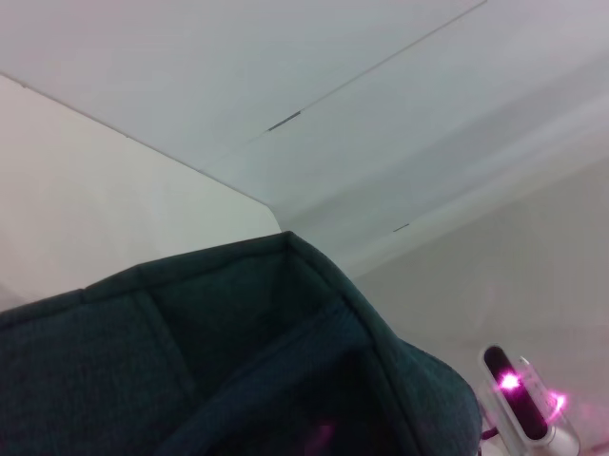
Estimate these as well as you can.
closer to viewer pixel <519, 148> vs pixel <22, 157> = pixel <22, 157>
estimated depth of pixel <368, 201> (m) = 1.092
far object pixel <513, 287> vs pixel <424, 35> = pixel <513, 287>
